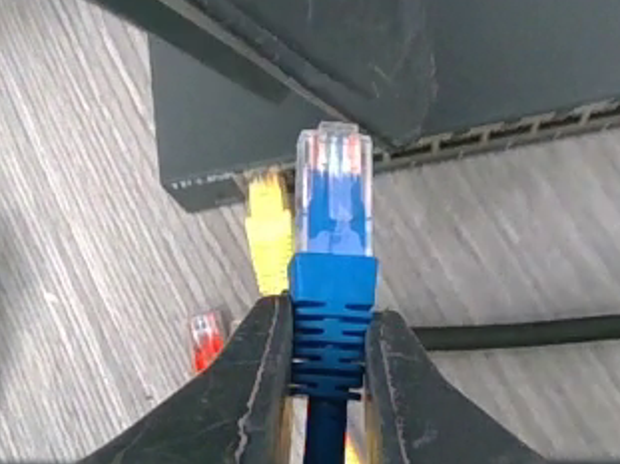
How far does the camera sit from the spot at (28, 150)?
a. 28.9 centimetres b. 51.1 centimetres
a. 28.9 centimetres
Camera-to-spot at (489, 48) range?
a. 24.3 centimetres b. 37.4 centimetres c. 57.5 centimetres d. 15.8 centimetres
a. 24.3 centimetres
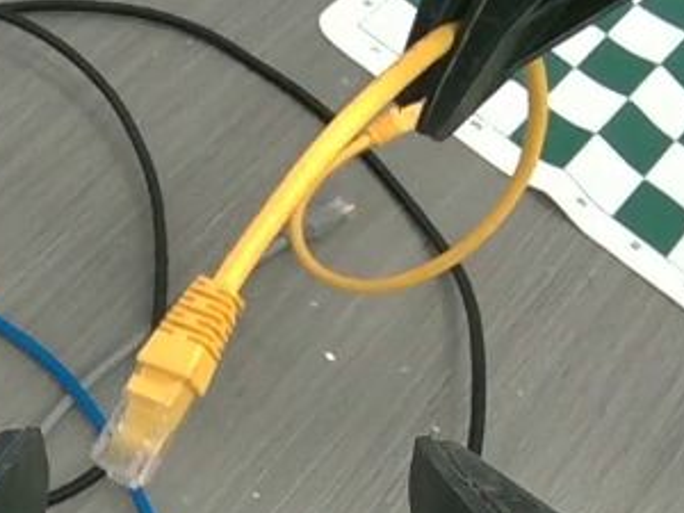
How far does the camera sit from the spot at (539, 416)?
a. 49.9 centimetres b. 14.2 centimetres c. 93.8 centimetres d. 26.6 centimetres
a. 49.9 centimetres
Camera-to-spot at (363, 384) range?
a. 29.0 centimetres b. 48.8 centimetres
b. 48.8 centimetres
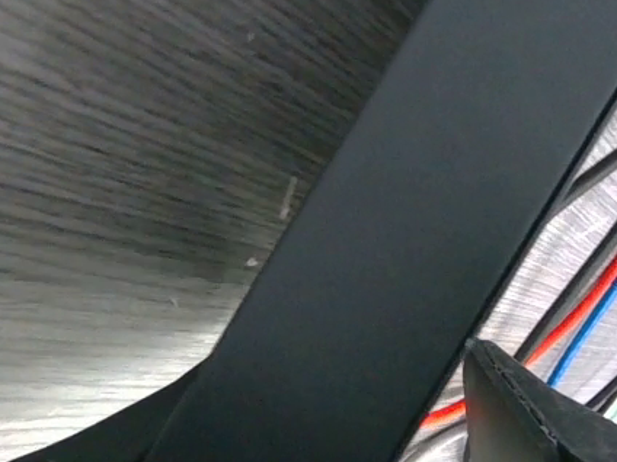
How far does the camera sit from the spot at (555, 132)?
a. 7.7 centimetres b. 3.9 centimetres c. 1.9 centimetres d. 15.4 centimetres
a. 7.7 centimetres
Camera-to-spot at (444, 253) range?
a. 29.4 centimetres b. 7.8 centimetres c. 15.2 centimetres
b. 7.8 centimetres
